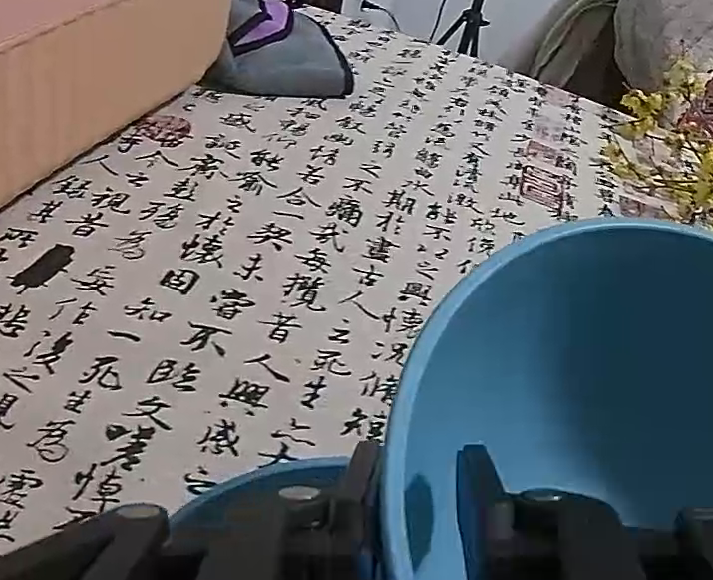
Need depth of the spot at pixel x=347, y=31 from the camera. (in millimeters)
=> 738 millimeters
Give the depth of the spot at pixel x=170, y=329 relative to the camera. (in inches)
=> 14.4 inches
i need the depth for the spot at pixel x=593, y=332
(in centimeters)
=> 19.4 centimeters
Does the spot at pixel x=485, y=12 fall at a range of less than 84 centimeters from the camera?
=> No
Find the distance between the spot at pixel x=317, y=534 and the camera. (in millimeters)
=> 104 millimeters
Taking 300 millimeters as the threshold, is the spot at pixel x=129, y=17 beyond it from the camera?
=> Yes
